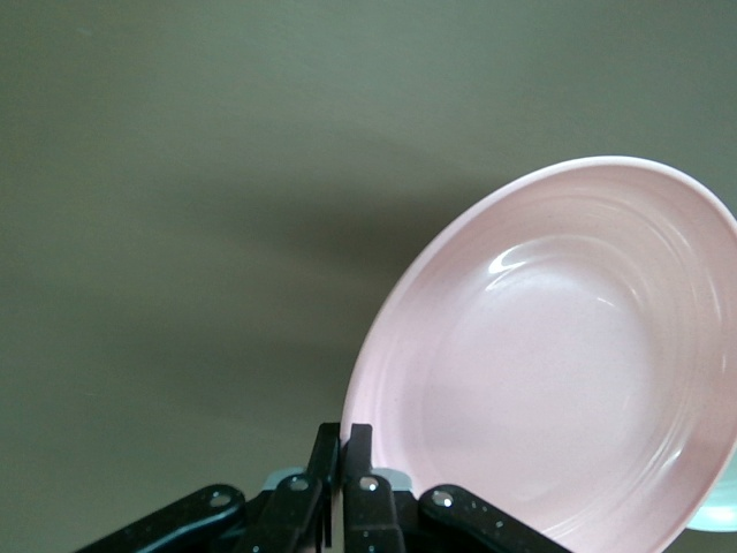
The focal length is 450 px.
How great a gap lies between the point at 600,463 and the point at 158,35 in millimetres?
312

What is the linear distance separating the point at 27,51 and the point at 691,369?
369 mm

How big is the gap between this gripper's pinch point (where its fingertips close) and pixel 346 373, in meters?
0.135

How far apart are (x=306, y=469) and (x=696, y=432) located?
0.620 ft

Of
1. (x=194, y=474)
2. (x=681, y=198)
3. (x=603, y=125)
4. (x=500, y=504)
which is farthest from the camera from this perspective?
(x=194, y=474)

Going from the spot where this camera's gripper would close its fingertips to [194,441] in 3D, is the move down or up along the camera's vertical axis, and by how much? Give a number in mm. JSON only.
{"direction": "down", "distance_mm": 51}

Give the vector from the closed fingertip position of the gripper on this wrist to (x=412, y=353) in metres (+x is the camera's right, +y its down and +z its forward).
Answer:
(0.027, -0.033, 0.018)

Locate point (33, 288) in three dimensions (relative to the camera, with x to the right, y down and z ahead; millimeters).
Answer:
(-211, 4, 276)

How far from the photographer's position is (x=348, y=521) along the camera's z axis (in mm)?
96

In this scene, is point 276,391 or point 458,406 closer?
point 458,406

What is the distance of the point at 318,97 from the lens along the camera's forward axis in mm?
246

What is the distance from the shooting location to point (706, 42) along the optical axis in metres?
0.241

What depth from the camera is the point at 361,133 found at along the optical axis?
25.2 cm

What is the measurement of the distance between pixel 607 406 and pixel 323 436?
13.7 centimetres

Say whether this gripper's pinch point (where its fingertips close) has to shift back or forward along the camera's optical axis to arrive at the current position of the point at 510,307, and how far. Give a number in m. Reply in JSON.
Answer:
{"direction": "forward", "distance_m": 0.023}

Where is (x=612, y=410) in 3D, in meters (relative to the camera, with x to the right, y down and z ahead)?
(0.111, 0.060, 0.205)

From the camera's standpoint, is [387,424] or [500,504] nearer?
[387,424]

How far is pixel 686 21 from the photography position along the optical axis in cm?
23.7

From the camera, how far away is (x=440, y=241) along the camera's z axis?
0.543ft

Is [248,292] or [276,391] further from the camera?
[276,391]

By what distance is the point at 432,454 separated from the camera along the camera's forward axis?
19.3 cm

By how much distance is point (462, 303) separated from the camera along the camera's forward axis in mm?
183

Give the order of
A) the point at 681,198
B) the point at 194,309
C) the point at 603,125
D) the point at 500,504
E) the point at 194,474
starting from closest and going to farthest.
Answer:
the point at 681,198, the point at 500,504, the point at 603,125, the point at 194,309, the point at 194,474

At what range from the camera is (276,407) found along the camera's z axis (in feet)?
1.006

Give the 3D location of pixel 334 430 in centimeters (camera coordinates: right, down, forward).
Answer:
(-1.3, 5.1, 15.4)

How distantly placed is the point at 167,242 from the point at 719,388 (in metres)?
0.299
